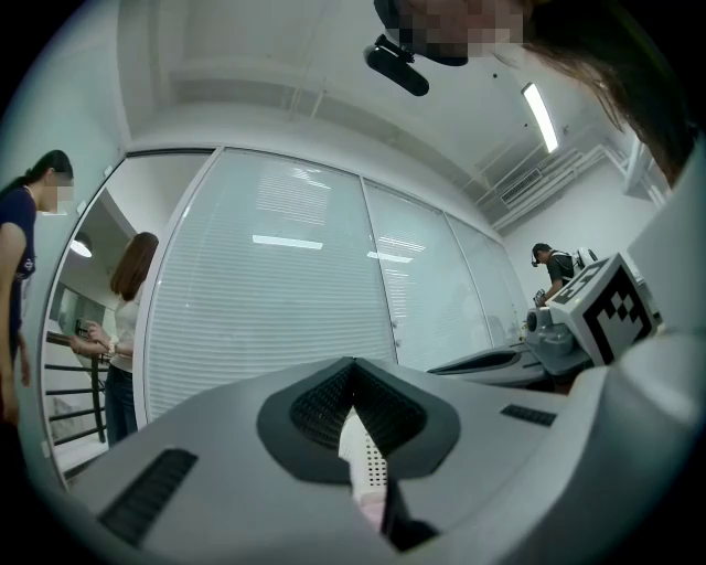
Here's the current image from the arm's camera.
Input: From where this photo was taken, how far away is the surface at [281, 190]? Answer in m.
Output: 0.875 meters
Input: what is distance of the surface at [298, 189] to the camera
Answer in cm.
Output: 93.3 centimeters
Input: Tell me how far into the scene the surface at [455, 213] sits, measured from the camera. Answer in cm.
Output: 192.3 centimeters
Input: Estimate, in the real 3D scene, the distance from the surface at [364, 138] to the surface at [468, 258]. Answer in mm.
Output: 1943 millimeters
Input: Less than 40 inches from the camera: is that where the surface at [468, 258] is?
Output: No
